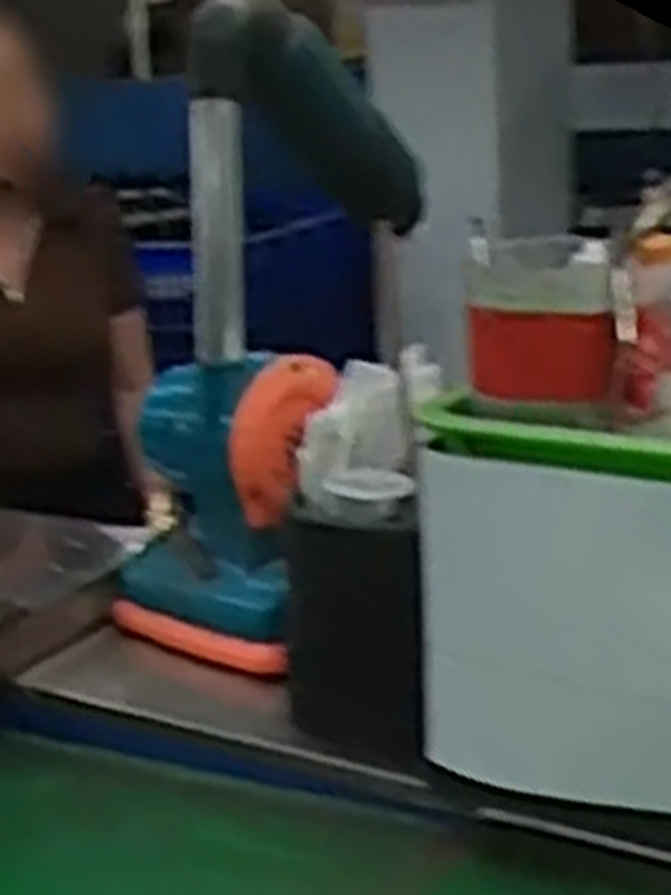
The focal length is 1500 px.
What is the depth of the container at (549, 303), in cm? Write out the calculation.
Edge pixels: (540, 235), (540, 403)
Actual size ≈ 8.9 cm
Size in pixels = 403 - 235 = 168 px
Depth = focal length · actual size / size in pixels = 1500 · 8.9 / 168 = 79.5 cm
